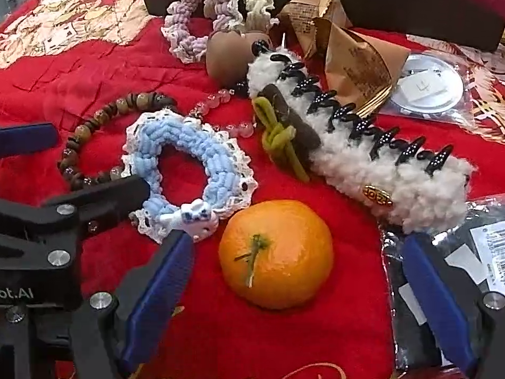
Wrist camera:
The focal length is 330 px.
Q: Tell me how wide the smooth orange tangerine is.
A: 3.8 cm.
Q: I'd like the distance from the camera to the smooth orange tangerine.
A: 9.7 cm.
